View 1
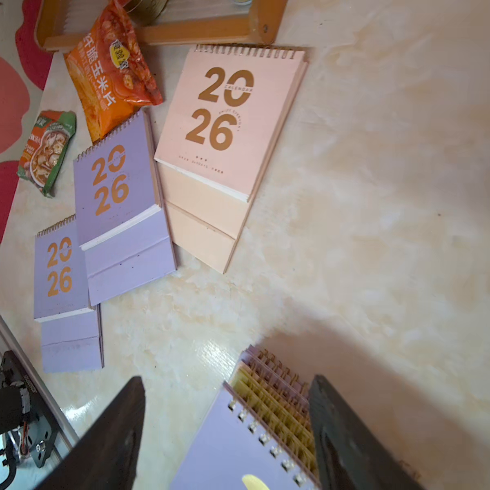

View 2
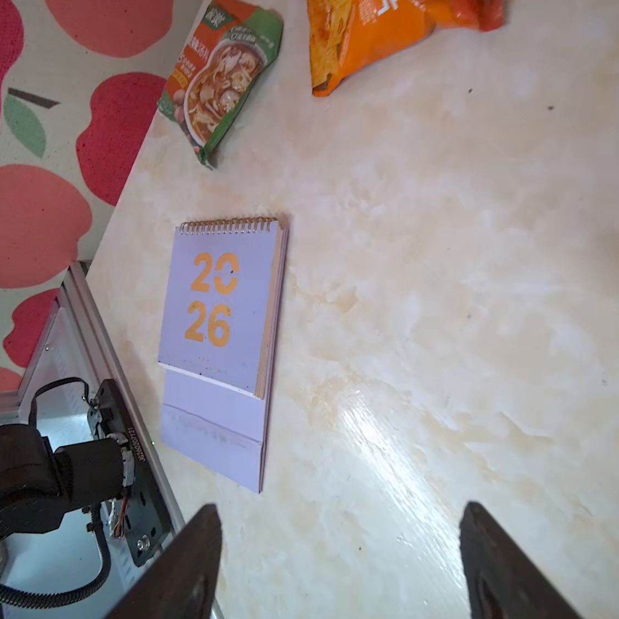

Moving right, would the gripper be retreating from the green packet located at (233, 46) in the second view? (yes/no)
Yes.

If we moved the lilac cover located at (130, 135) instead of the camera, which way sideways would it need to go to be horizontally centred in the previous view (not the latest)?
right

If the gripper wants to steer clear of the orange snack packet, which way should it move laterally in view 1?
right

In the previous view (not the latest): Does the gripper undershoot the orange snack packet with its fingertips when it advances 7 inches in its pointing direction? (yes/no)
Yes.

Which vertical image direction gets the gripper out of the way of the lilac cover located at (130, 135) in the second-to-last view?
down

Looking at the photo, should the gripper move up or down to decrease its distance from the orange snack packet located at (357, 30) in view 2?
up

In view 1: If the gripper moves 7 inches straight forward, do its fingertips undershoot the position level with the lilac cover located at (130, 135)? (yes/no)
Yes.

